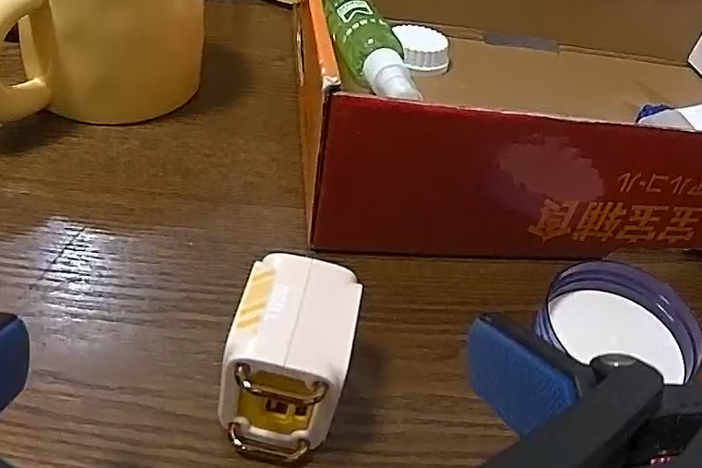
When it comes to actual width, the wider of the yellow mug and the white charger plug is the yellow mug.
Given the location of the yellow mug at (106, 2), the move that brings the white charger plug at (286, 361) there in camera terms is 2.9 inches to the left, 4.7 inches up and 4.9 inches forward.
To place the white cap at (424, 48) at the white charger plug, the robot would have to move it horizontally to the left in the image.
